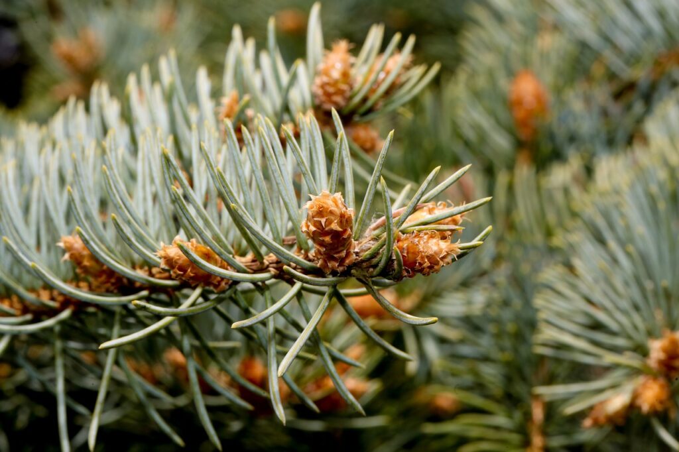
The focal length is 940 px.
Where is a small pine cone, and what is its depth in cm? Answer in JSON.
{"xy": [330, 231], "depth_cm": 16.1}
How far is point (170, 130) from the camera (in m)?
0.201
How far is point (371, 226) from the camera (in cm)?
16.9
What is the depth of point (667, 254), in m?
0.223
